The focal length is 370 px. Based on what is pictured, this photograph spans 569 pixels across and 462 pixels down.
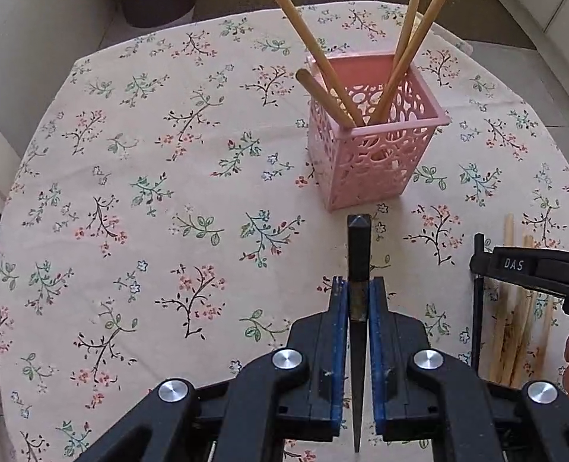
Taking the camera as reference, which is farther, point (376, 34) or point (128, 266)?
point (376, 34)

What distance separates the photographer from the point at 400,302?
0.261 m

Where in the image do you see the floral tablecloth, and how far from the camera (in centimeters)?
(124, 179), 30.4 centimeters

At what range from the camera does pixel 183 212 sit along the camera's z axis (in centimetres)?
29.1

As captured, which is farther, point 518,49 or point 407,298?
point 518,49

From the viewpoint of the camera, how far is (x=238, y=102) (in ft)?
1.101

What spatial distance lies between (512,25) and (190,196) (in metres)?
1.126

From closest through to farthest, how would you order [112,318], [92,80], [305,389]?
1. [305,389]
2. [112,318]
3. [92,80]

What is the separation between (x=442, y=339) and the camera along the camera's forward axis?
0.811ft

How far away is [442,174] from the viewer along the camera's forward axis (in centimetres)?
30.8

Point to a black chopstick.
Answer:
(358, 263)

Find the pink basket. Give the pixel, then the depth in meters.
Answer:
(376, 162), 0.240 meters

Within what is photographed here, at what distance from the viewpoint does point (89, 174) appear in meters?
0.308

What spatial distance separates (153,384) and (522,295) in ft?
0.977

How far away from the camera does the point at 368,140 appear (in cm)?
21.4

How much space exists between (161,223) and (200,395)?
0.745 ft

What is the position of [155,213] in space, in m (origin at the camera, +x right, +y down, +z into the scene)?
(-0.108, -0.013, 0.291)

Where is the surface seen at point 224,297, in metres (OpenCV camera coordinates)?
(-0.045, 0.048, 0.264)

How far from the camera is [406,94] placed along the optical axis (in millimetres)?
243
